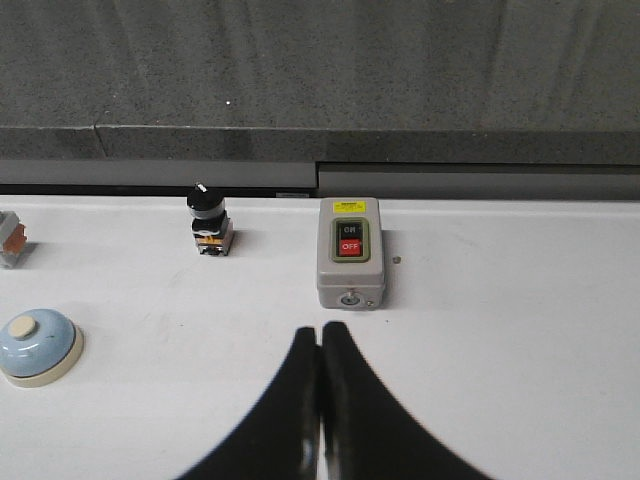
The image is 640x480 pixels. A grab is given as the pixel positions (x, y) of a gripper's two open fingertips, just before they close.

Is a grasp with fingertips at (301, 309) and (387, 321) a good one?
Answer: No

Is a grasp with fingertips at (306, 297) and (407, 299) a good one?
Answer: No

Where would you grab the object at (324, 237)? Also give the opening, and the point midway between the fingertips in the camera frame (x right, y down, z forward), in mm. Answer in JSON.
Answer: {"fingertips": [[307, 254], [390, 254]], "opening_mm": 78, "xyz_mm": [30, 25, 461]}

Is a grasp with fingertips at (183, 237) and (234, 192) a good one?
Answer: Yes

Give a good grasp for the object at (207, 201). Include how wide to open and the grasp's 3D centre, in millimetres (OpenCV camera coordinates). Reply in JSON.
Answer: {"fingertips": [[179, 220], [237, 207]], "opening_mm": 55, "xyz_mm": [-103, -14, 471]}

